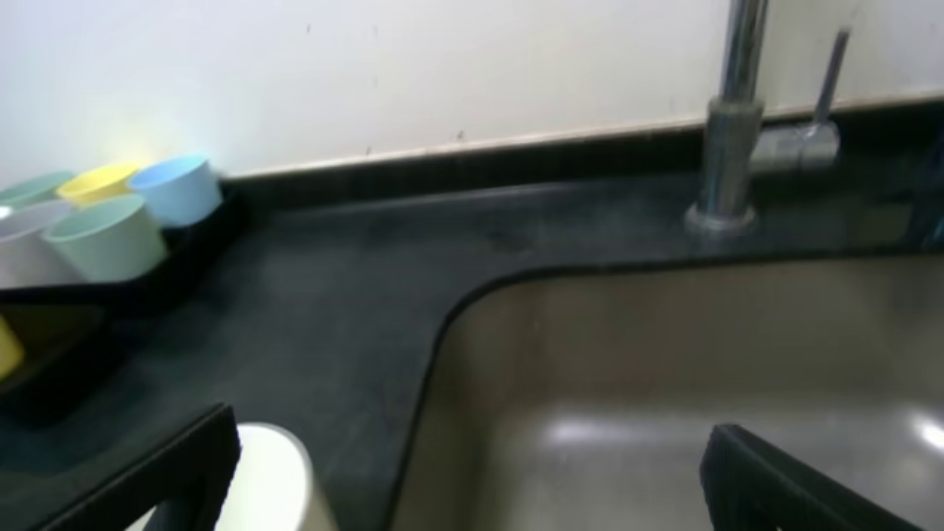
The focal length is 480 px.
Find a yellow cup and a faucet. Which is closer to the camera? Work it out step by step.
Yellow cup: pixel (99, 185), depth: about 48.2 cm
Faucet: pixel (791, 148), depth: about 34.8 cm
Compare the depths: 34.8 < 48.2
Closer: faucet
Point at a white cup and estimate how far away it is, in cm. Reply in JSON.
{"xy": [34, 266], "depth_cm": 42.8}
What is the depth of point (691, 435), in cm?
40.6
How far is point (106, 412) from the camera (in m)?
0.335
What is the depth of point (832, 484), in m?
0.070
